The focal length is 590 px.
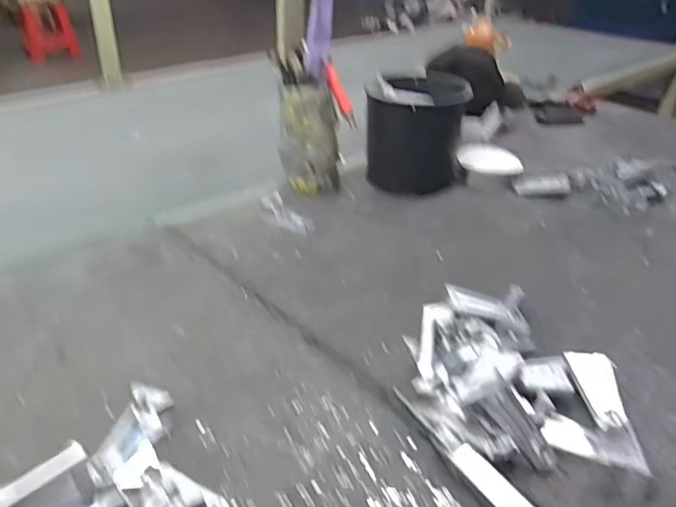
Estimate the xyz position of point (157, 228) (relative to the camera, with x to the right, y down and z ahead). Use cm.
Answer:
(-27.4, -3.8, 89.3)

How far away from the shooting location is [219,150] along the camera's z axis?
1.117 metres

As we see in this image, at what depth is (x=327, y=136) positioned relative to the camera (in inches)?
39.55

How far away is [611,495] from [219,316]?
463 mm

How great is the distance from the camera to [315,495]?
0.523 meters

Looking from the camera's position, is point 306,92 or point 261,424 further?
point 306,92

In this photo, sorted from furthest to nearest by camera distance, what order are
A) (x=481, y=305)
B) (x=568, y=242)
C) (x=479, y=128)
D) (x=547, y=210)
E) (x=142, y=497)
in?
1. (x=479, y=128)
2. (x=547, y=210)
3. (x=568, y=242)
4. (x=481, y=305)
5. (x=142, y=497)

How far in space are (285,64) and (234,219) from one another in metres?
0.276

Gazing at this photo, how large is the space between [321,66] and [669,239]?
60.2 centimetres

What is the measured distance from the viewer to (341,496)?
52.1 centimetres

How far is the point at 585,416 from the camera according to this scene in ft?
1.901

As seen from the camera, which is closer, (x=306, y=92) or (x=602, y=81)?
(x=306, y=92)

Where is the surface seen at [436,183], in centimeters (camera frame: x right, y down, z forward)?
(18.1, -12.9, 108.0)

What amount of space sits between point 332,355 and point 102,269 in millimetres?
356

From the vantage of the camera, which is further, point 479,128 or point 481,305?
point 479,128

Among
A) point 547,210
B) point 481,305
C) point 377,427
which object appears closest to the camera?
point 377,427

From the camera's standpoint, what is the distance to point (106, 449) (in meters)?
0.553

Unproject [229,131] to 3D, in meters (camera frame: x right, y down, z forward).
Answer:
(-0.222, -0.250, 1.203)

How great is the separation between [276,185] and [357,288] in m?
0.319

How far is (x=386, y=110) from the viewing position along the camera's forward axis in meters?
1.001

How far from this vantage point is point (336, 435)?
577 mm

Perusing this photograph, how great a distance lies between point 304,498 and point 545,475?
0.714ft

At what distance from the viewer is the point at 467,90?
0.996 metres
